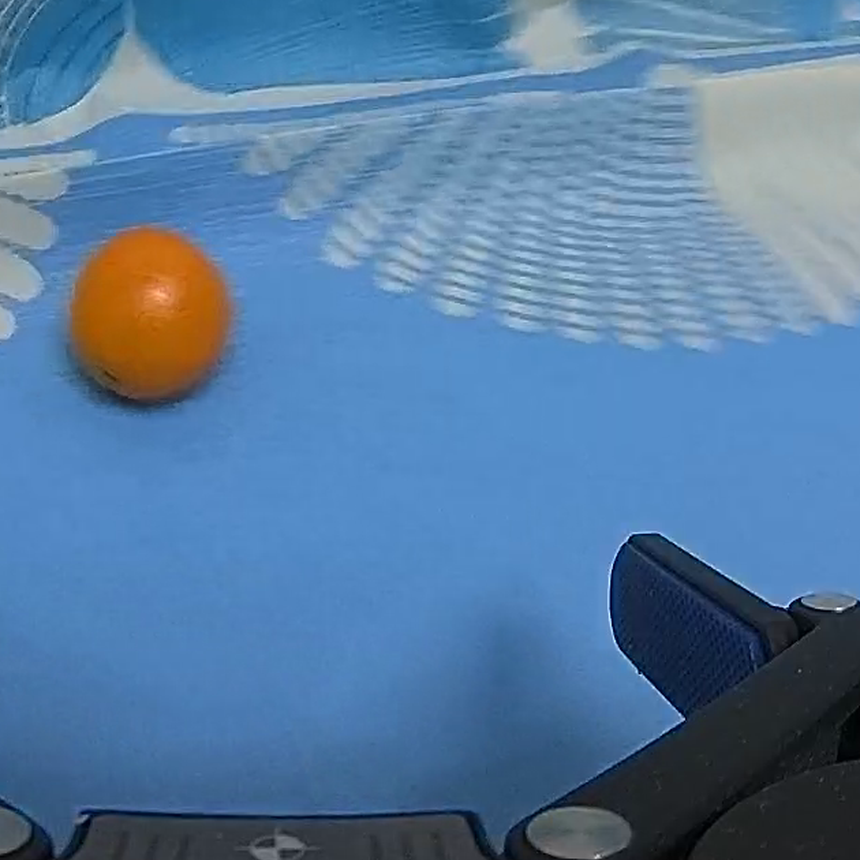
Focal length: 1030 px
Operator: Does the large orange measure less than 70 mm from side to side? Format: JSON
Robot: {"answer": true}
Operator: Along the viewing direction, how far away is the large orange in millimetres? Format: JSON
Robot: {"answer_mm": 217}
